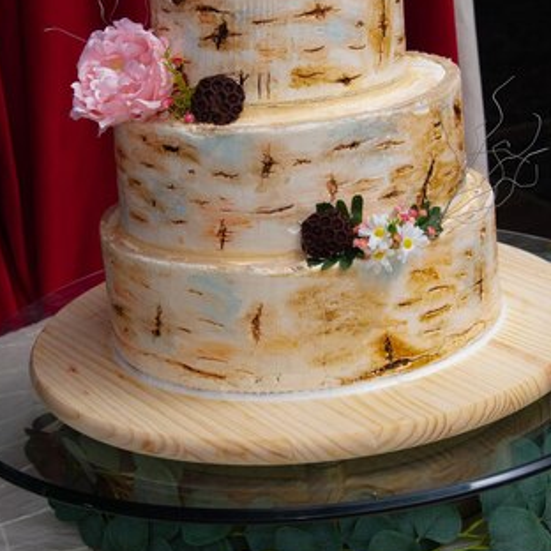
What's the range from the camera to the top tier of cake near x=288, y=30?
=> The camera is 1.63 meters from the top tier of cake near x=288, y=30.
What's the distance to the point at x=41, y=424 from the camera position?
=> The depth is 1.72 meters.
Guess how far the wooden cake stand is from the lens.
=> It's roughly 1.61 meters from the lens.
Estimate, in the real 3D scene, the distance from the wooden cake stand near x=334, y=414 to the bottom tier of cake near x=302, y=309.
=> 0.08 meters or so.
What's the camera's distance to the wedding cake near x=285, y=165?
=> The camera is 1.62 meters from the wedding cake near x=285, y=165.
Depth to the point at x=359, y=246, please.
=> Estimated at 1.62 meters.
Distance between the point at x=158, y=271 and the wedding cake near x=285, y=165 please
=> The distance is about 0.13 meters.
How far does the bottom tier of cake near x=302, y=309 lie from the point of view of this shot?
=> Its depth is about 1.63 meters.
